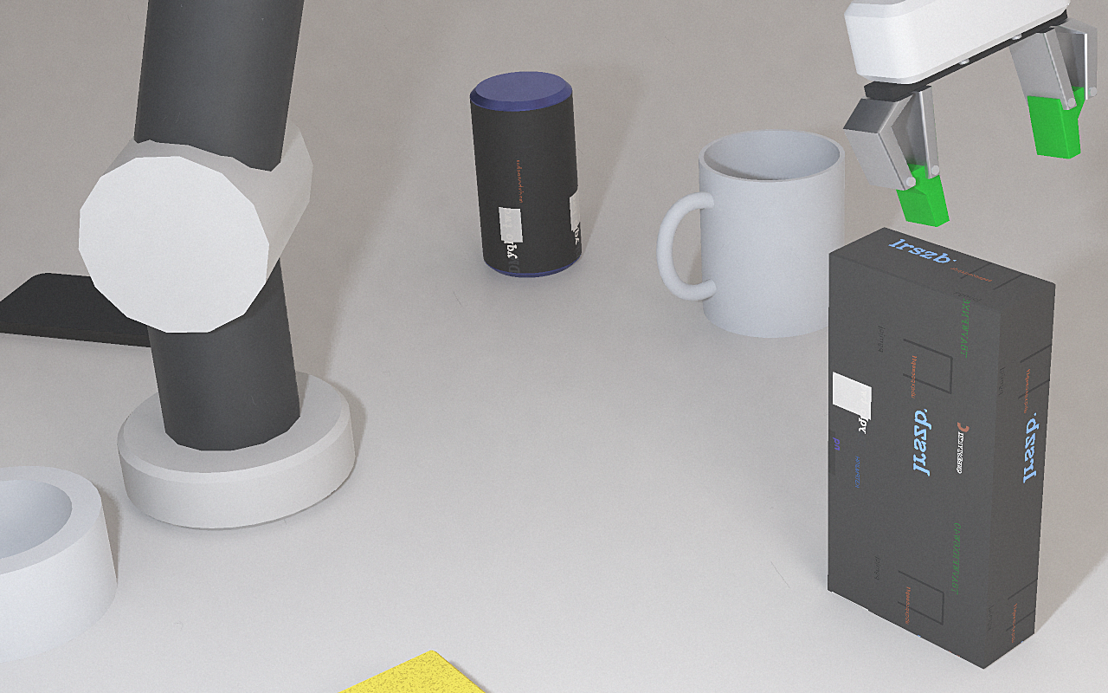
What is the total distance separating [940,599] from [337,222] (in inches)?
25.01

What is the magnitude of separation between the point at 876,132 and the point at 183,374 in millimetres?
375

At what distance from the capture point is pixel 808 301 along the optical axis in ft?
3.84

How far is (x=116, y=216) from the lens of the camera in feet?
3.11

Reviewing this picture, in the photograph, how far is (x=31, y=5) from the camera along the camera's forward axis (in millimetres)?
1924

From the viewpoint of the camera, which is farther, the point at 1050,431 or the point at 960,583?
the point at 1050,431

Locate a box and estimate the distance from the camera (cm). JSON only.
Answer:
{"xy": [937, 440], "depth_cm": 84.3}

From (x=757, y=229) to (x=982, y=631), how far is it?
1.156ft

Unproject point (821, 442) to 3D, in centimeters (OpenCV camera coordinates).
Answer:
(14.6, 5.2, 106.2)

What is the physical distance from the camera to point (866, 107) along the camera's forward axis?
908 mm

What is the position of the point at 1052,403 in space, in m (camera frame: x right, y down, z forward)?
(0.278, 0.032, 1.085)

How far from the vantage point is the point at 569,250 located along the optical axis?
4.187 feet

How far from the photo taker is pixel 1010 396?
0.82 m

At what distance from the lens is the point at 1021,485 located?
2.768 feet

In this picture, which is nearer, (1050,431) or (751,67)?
(1050,431)

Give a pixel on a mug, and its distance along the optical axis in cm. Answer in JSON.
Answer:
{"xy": [763, 231], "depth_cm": 114.7}

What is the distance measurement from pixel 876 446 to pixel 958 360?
2.86 inches

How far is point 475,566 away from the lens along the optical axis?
972 millimetres

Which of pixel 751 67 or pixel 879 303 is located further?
pixel 751 67
